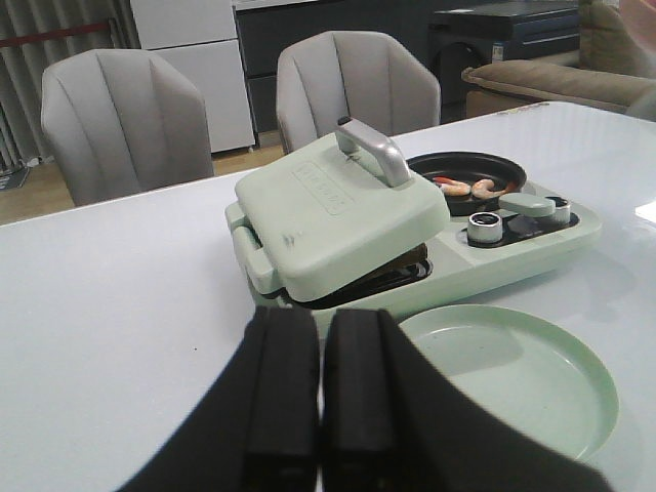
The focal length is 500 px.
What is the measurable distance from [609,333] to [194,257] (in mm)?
483

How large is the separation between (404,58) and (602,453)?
1.240m

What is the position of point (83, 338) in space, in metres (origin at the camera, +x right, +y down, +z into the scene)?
(-0.258, 0.121, 0.532)

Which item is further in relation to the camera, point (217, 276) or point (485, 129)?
point (485, 129)

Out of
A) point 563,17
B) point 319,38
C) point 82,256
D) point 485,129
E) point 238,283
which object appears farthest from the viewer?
point 563,17

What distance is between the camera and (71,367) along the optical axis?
49.3 centimetres

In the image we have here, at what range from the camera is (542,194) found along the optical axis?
595 mm

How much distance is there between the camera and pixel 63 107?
1.496 m

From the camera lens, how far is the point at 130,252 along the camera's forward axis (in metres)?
0.695

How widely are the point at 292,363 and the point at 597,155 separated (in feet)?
2.906

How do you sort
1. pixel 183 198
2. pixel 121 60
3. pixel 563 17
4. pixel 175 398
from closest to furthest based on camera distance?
pixel 175 398 < pixel 183 198 < pixel 121 60 < pixel 563 17

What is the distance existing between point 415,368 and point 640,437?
36.9 centimetres

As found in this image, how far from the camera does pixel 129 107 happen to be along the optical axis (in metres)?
1.642

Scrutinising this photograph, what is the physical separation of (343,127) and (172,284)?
0.281m

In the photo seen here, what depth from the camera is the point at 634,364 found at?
1.395 feet

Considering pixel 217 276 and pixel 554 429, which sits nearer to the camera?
pixel 554 429

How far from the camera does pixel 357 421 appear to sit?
8.2 centimetres

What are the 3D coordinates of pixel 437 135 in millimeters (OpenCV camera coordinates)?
(220, -177, 1021)

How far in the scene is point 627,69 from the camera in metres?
1.727

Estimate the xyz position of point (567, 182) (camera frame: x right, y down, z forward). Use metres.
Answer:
(0.357, -0.060, 0.758)

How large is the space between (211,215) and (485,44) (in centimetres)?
174.6

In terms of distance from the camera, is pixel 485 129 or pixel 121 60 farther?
pixel 121 60

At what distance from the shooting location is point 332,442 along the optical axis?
0.262ft
